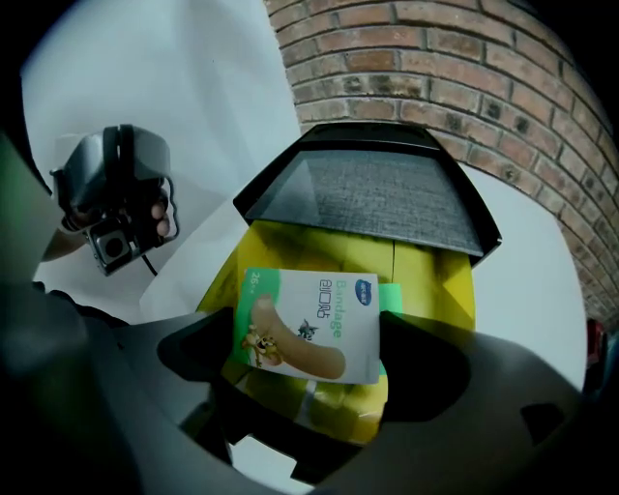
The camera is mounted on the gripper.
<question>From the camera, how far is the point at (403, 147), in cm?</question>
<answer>14.6 cm.</answer>
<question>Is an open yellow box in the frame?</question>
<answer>Yes.</answer>
